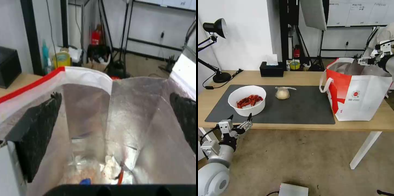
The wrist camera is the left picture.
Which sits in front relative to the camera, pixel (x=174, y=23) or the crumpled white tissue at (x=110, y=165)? That's the crumpled white tissue at (x=110, y=165).
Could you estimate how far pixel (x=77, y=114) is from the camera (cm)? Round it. It's 34 centimeters away.
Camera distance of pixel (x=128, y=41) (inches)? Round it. It's 108 inches away.
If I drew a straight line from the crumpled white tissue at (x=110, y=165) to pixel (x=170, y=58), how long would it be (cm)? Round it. About 274 centimeters, straight-line.
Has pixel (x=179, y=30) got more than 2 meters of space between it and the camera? Yes.
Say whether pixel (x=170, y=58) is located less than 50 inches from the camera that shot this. No.
